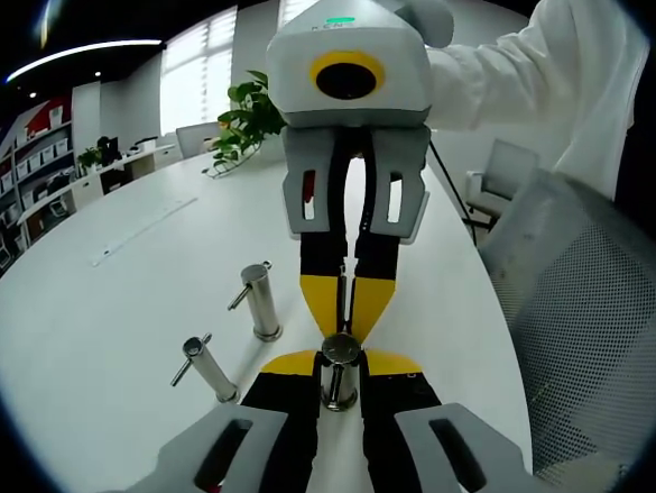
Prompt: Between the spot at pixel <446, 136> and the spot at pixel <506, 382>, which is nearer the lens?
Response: The spot at pixel <506, 382>

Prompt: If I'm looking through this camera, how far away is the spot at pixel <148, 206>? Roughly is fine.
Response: Approx. 46 cm

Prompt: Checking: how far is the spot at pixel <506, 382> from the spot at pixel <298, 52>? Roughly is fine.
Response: Approx. 25 cm

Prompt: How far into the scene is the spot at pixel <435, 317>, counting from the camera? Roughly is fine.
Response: Approx. 21 cm

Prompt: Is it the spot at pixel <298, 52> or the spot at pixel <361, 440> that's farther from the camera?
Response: The spot at pixel <361, 440>

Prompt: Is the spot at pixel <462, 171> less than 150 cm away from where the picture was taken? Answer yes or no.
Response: No

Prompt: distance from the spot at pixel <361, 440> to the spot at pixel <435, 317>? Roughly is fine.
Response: Approx. 14 cm

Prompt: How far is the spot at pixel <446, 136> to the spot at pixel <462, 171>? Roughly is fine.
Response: Approx. 39 cm

